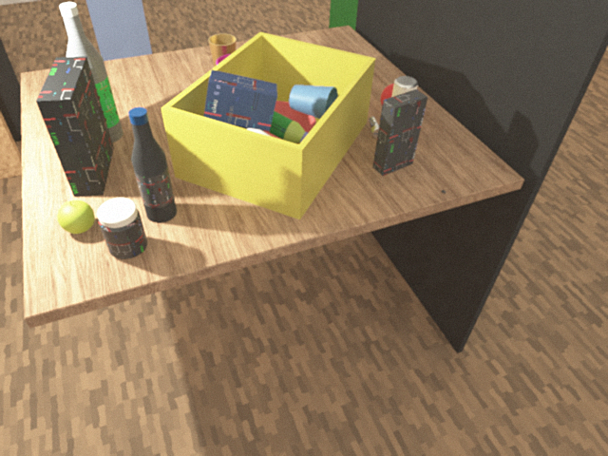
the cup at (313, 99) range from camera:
43.5 inches
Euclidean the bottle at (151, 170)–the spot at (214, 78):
8.8 inches
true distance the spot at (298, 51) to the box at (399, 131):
13.7 inches
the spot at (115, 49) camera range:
90.2 inches
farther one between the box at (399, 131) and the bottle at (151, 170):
The box
